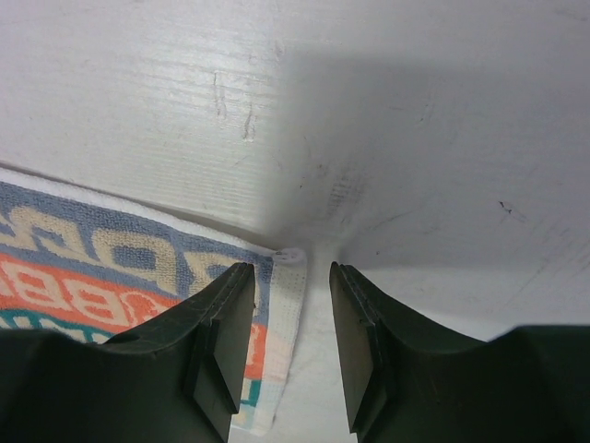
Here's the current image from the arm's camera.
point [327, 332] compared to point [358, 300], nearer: point [358, 300]
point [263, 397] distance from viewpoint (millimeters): 268
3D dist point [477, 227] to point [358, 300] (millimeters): 57
